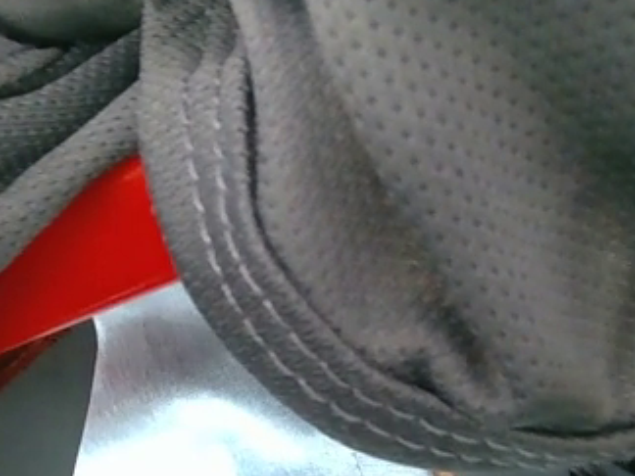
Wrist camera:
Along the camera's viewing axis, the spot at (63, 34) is 8cm out.
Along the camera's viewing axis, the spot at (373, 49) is 5cm out.
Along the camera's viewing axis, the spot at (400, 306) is 6cm out.
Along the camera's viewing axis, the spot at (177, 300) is 17cm out.
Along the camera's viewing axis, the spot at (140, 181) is 8cm out.
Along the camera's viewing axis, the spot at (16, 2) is 8cm out.
